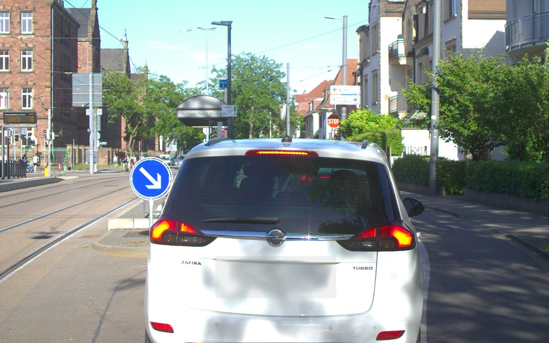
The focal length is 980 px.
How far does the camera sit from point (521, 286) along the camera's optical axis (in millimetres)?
11971

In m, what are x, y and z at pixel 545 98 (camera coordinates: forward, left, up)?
(27.44, -7.64, 1.93)

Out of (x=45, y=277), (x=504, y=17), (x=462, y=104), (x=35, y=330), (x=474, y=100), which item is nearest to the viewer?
(x=35, y=330)

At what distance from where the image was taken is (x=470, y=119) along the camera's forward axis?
34.3m

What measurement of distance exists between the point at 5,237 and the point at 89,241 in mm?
1910

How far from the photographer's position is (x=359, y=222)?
5.87 m

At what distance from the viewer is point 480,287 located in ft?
38.5

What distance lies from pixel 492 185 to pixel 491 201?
0.57 metres

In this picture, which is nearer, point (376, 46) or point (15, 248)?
point (15, 248)

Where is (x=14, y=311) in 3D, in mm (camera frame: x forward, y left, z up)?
(9474, 2495, -1376)

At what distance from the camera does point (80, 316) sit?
30.0ft

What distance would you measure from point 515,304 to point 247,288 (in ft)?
18.0

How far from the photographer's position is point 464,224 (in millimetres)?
21943

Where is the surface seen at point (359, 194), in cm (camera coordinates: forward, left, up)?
(588, -52, -16)

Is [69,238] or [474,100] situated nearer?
[69,238]

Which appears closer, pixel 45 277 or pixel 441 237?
pixel 45 277

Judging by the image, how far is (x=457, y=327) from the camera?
9043 millimetres

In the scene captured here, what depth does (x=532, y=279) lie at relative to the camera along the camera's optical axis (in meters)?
12.6

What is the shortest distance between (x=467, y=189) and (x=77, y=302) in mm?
25541

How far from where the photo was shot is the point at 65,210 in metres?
26.5

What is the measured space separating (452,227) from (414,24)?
47.0 m

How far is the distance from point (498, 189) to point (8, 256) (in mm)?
17169

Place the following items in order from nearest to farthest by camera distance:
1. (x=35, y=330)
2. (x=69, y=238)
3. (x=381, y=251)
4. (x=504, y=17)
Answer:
(x=381, y=251) → (x=35, y=330) → (x=69, y=238) → (x=504, y=17)
